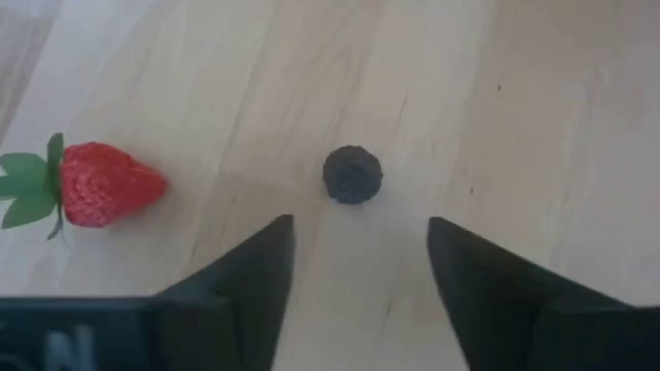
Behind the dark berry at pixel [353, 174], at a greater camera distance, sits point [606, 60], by 2.2 cm.
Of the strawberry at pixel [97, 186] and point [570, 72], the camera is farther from point [570, 72].
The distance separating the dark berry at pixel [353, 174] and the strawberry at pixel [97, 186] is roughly 8.8 cm.
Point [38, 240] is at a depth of 13.5 cm.
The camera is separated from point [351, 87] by 14.3 cm.
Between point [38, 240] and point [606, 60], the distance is 25.0 cm.
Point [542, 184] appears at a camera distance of 13.7 cm.
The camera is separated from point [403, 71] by 14.4 cm.
